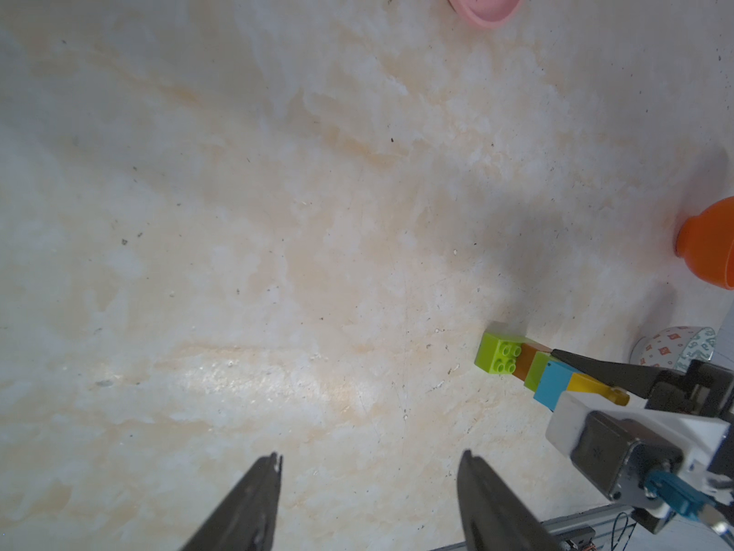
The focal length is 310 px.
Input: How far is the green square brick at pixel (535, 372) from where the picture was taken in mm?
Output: about 264 mm
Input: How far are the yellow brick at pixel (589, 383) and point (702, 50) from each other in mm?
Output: about 372 mm
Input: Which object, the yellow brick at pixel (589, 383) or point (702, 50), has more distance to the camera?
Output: point (702, 50)
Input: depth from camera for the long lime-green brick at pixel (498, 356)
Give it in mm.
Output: about 280 mm
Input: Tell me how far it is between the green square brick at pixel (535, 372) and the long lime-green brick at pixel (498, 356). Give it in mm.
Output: about 30 mm
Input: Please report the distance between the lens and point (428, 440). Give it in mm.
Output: about 291 mm
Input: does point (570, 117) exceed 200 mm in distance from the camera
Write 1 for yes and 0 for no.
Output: 1
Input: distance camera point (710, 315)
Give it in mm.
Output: about 536 mm
